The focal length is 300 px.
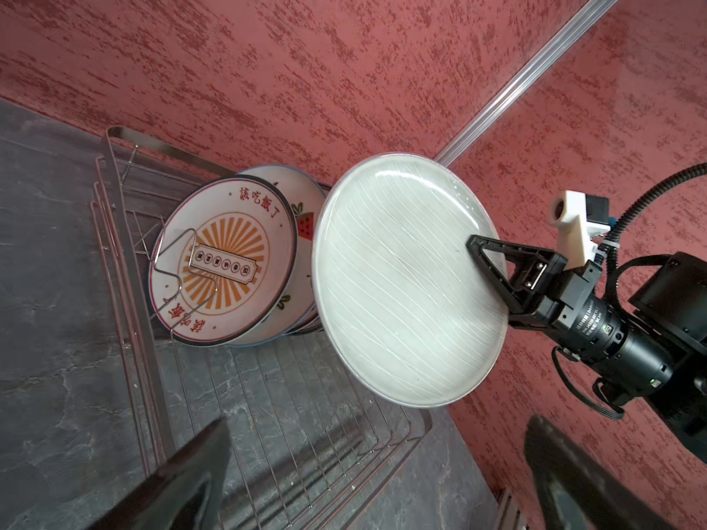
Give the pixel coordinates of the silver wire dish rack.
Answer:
(110, 239)

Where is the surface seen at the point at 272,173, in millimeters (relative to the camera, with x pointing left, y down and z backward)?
(98, -107, -380)

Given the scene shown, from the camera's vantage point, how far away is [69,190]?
0.37m

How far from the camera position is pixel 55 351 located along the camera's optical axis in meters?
0.27

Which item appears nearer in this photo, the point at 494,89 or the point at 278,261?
the point at 278,261

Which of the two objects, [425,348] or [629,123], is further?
[629,123]

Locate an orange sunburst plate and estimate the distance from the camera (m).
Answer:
(223, 262), 0.343 m

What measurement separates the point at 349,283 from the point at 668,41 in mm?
909

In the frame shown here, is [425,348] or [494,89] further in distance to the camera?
[494,89]

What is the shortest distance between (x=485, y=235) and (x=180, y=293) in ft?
1.10

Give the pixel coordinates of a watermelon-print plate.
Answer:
(302, 224)

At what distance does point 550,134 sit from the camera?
2.327 feet

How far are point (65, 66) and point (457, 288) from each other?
1.775 feet

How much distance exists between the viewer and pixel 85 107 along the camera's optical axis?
17.54 inches

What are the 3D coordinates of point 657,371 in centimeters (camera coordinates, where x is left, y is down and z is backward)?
(-26.3, 8.6, -23.6)

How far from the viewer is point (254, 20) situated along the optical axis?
436 millimetres

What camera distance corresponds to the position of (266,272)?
0.33m

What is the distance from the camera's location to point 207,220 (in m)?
0.36

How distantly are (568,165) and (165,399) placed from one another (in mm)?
853

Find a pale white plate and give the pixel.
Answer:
[397,284]

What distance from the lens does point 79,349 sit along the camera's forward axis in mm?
286
